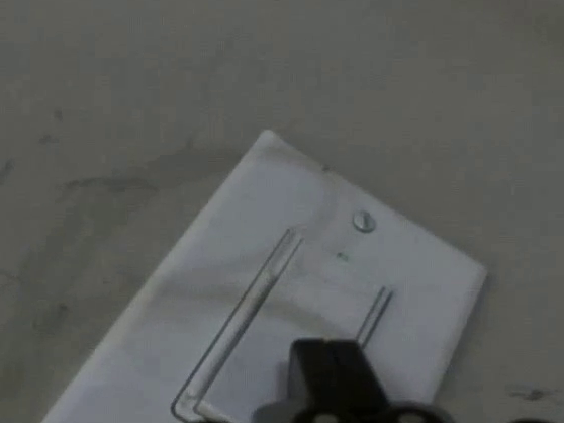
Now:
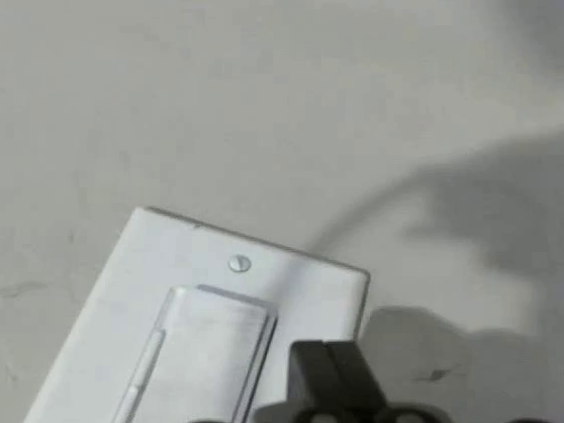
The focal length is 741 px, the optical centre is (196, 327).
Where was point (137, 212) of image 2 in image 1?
[266, 135]
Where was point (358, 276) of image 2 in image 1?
[479, 269]
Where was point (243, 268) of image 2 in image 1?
[366, 228]
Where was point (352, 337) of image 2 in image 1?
[464, 333]
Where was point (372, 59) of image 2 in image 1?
[538, 34]
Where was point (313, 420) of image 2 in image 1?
on the gripper
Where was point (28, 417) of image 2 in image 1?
[114, 327]
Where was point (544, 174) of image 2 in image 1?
out of view
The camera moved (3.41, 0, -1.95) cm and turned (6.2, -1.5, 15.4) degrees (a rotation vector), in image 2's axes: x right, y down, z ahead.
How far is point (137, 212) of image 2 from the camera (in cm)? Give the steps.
In image 1: (266, 135)
Lens distortion: small
Without the rotation = (266, 135) rotated by (-6.2, 1.5, -15.4) degrees = (242, 203)
Disparity in x = 242 - 137 = 105 px
Pixels from centre = 242 - 196 = 46 px
Depth = (focal length * move right - pixels from centre * move ahead) / disparity = (741 * 3.41 - 46 * (-1.95)) / 105 = (2526.81 - (-89.7)) / 105 = 2616.51 / 105 = 24.9 cm
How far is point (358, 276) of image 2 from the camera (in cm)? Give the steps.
In image 1: (479, 269)
Lens distortion: small
Without the rotation = (479, 269) rotated by (-6.2, 1.5, -15.4) degrees = (484, 272)
Disparity in x = 484 - 358 = 126 px
Pixels from centre = 484 - 196 = 288 px
Depth = (focal length * move right - pixels from centre * move ahead) / disparity = (741 * 3.41 - 288 * (-1.95)) / 126 = (2526.81 - (-561.6)) / 126 = 3088.41 / 126 = 24.5 cm
